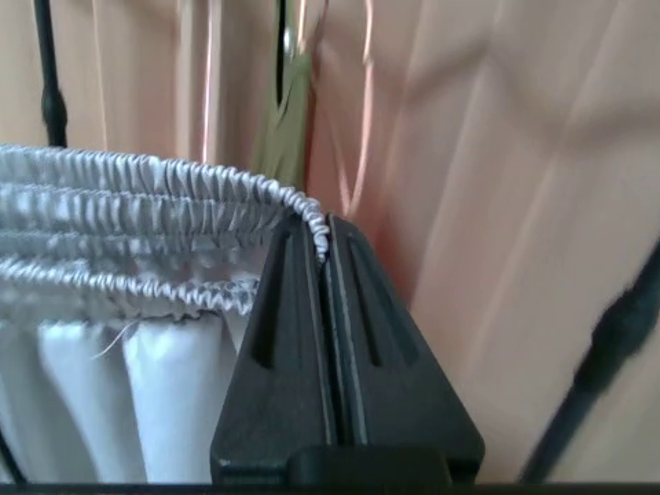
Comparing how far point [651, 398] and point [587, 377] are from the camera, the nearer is point [587, 377].
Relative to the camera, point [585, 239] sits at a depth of 529 mm.
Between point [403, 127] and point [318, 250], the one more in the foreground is point [318, 250].
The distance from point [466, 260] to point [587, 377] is 248 mm.
